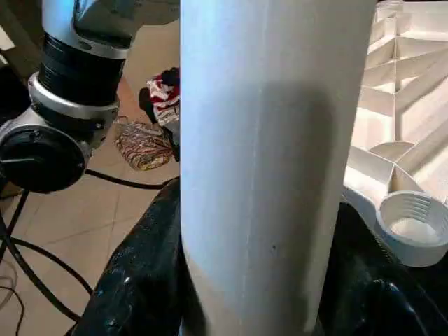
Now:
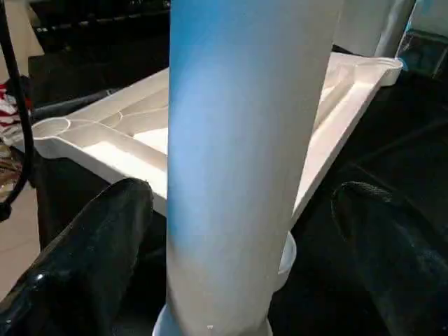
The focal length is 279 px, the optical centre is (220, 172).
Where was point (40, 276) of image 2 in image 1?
on the gripper
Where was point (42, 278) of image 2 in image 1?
on the gripper
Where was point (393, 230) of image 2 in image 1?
on the gripper
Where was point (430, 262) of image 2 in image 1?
on the gripper
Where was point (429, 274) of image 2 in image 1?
on the gripper
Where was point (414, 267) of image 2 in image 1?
on the gripper
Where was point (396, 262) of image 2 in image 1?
on the gripper
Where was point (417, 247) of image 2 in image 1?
on the gripper
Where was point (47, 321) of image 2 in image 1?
on the gripper
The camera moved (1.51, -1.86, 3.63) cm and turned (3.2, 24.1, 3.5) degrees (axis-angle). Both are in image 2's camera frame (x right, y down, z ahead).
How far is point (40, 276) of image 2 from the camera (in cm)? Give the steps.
Same point in image 1: it moves with the camera, so can't triangulate
Depth by eye ≈ 5.0 cm
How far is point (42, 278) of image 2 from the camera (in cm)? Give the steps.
Same point in image 1: it moves with the camera, so can't triangulate
Depth by eye ≈ 4.9 cm
